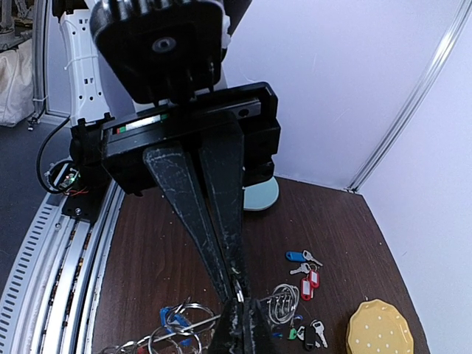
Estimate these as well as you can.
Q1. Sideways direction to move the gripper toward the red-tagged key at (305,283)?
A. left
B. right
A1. B

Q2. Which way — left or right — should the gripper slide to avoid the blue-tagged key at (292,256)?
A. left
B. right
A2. A

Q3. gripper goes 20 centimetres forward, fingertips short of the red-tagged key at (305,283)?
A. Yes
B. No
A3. A

